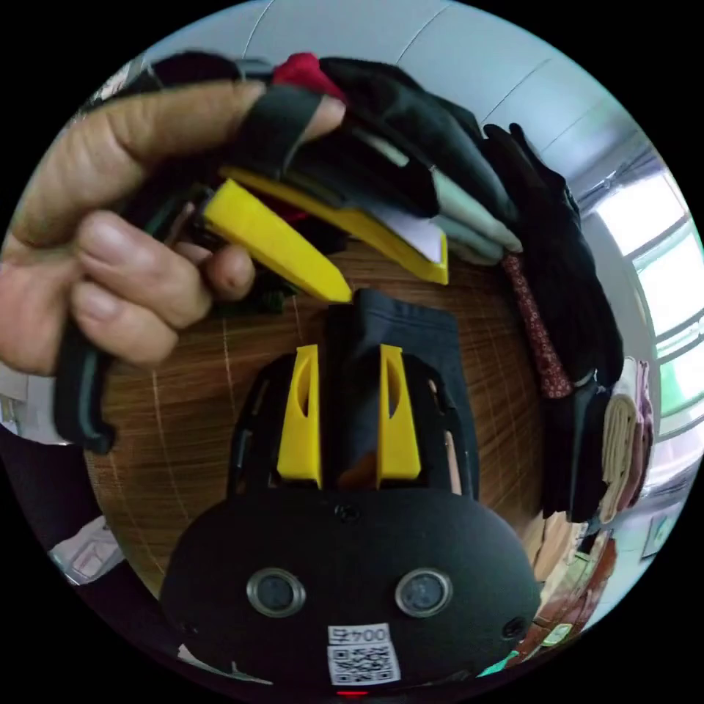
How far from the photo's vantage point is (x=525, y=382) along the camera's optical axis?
0.331 m

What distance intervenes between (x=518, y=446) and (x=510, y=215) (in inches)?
15.74

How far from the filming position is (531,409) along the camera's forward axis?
12.68 inches

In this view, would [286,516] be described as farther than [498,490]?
No

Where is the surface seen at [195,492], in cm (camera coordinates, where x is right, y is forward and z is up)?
(-14.5, 12.8, -12.3)

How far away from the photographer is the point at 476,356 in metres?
0.290

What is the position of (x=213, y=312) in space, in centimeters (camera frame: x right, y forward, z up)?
(-14.1, 17.4, 4.4)

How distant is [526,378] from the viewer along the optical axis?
1.097ft

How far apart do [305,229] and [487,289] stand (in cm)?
36.7

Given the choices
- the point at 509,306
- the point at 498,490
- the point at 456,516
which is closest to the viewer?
the point at 456,516

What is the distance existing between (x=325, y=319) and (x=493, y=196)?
295 millimetres

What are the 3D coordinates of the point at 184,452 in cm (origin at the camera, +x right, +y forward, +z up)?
(-15.3, 13.5, -8.6)

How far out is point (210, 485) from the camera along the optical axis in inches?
5.34

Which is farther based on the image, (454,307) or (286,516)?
(454,307)

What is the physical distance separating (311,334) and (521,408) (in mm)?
396

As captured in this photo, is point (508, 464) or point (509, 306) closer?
point (508, 464)

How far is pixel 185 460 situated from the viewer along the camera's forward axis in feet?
0.437

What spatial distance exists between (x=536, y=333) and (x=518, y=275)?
0.127 meters

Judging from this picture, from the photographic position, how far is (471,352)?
0.946 ft

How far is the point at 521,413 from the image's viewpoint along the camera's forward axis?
1.006ft

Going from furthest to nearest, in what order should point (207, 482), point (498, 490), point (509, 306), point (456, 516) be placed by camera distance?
point (509, 306), point (498, 490), point (207, 482), point (456, 516)

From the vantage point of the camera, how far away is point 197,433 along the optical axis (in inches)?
5.70

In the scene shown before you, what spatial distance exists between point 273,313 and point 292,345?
0.126 feet
